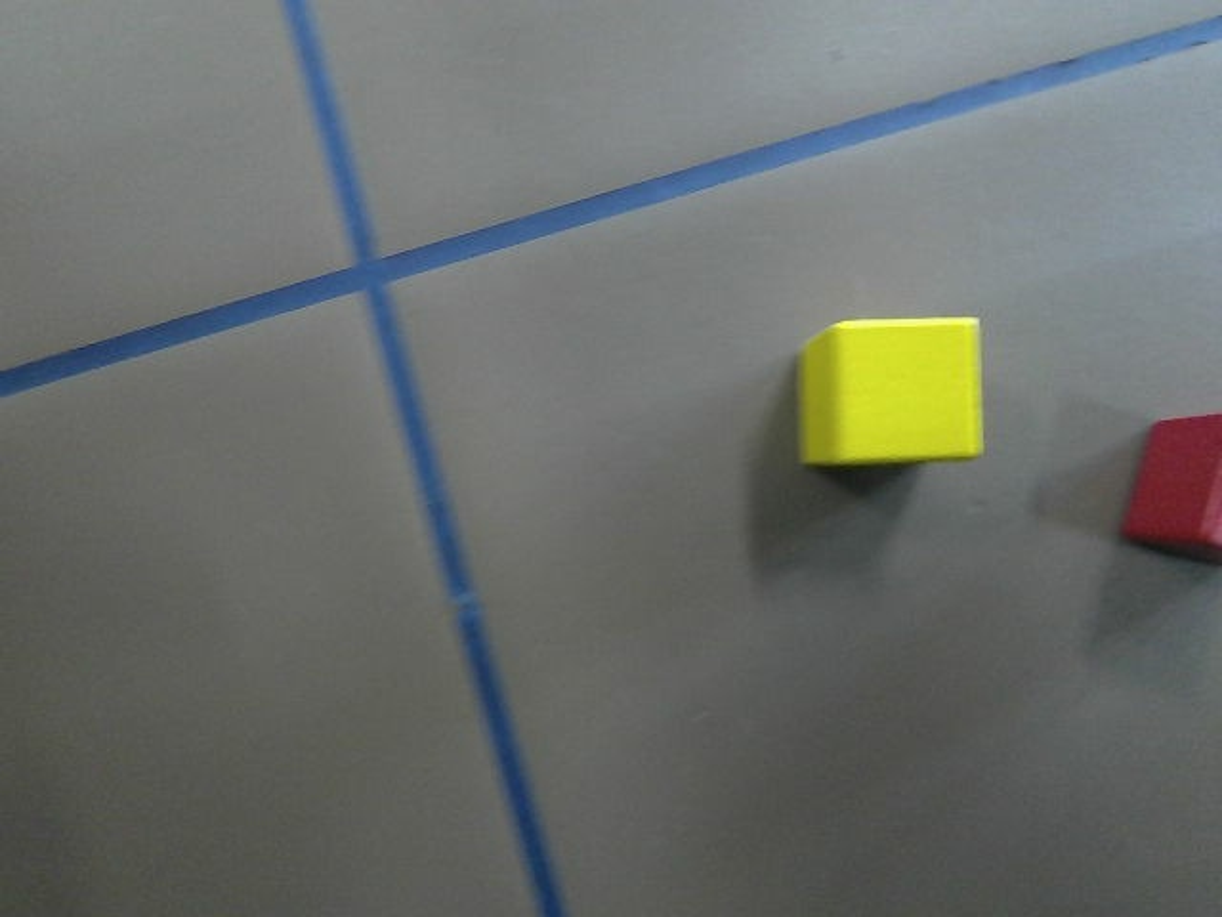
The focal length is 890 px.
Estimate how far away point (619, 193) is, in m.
0.356
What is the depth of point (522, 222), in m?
0.354
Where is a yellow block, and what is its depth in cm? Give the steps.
Position in the image: (892, 392)
Endpoints: (797, 395), (982, 390)
Apparent span = √((982 - 797)² + (395 - 390)²) = 185 px
Real span ≈ 6.8 cm
Depth = focal length × real span / apparent span = 890 × 6.8 / 185 = 32.7 cm
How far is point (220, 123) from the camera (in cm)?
35.1
